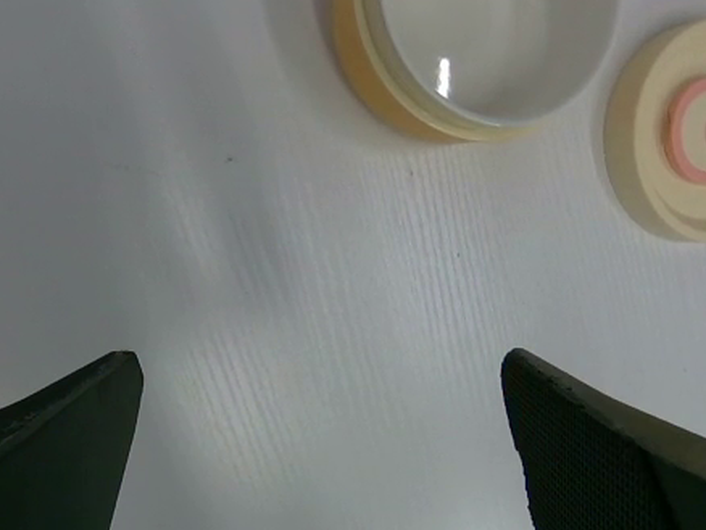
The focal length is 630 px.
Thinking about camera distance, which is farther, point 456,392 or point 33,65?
point 456,392

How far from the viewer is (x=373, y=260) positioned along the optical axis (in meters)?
0.30

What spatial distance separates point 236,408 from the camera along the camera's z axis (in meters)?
0.28

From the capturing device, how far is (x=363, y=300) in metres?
0.30

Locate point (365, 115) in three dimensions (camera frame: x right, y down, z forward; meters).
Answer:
(0.005, -0.068, 0.292)

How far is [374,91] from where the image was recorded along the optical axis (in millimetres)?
264

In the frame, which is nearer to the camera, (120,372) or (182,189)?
(120,372)

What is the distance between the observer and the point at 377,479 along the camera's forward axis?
1.018 ft

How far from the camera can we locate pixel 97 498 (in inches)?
4.67

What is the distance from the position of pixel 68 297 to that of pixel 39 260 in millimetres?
19

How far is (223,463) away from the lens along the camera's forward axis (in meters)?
0.28

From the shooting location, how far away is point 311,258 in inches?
11.38

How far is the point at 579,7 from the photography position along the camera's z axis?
0.28 meters

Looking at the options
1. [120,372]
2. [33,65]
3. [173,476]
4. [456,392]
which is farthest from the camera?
[456,392]

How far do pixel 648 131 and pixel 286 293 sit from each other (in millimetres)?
201

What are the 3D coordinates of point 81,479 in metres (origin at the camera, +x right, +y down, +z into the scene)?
(-0.050, 0.039, 0.110)

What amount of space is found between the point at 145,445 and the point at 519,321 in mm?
193

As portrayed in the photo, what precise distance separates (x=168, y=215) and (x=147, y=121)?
40mm

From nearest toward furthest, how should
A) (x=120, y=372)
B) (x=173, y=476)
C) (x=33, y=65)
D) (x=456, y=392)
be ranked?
(x=120, y=372)
(x=33, y=65)
(x=173, y=476)
(x=456, y=392)

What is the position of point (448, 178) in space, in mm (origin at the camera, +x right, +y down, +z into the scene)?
(46, -42, 308)

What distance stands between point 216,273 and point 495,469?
0.18m

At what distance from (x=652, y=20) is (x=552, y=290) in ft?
0.49

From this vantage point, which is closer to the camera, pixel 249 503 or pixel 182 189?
pixel 182 189
